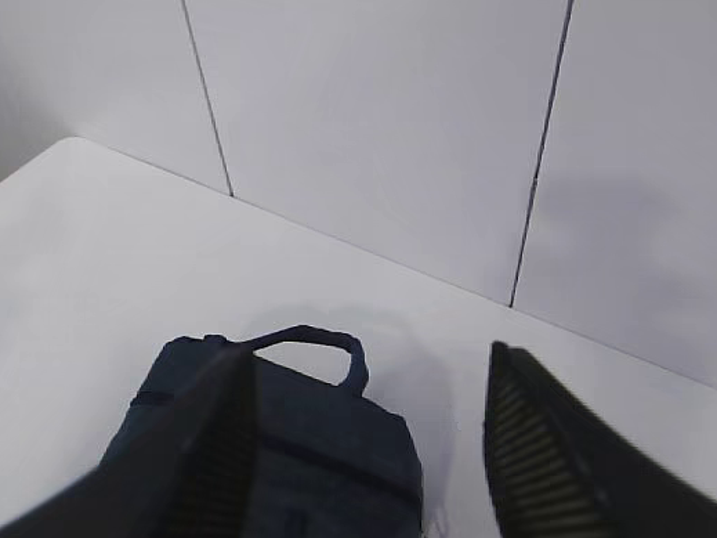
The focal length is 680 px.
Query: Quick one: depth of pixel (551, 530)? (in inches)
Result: Depth: 3.4 inches.
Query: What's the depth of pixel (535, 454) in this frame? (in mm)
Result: 93 millimetres or so.
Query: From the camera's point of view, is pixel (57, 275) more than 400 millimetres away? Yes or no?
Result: Yes.
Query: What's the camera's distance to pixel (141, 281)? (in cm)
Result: I'd say 84.1 centimetres.
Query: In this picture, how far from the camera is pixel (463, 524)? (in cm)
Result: Close to 62.4 centimetres.
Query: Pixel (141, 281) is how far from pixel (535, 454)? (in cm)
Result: Approximately 80.2 centimetres.
